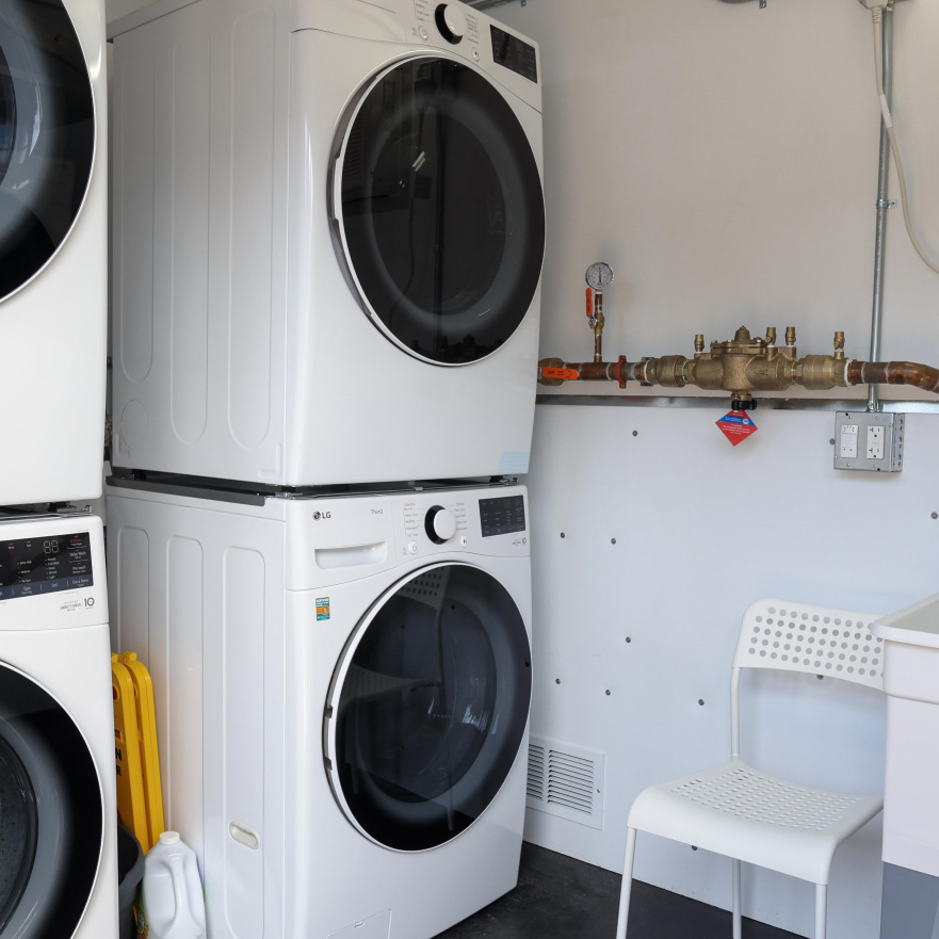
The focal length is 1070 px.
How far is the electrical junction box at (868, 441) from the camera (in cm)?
221.1
